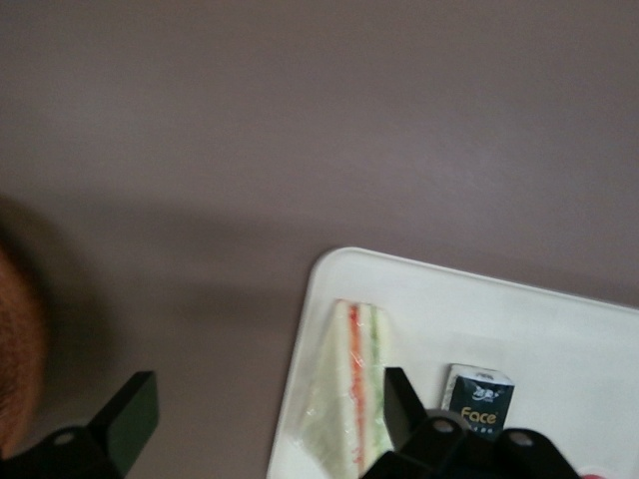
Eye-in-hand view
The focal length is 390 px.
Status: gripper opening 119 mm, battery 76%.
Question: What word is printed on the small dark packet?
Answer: Face

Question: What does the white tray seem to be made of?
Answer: The white tray seems to be made of plastic.

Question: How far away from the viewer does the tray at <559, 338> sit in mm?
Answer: 370 millimetres

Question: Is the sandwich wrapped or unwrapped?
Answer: The sandwich is wrapped.

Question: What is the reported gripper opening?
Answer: The reported gripper opening is 119 mm.

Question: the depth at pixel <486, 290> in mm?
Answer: 362 millimetres

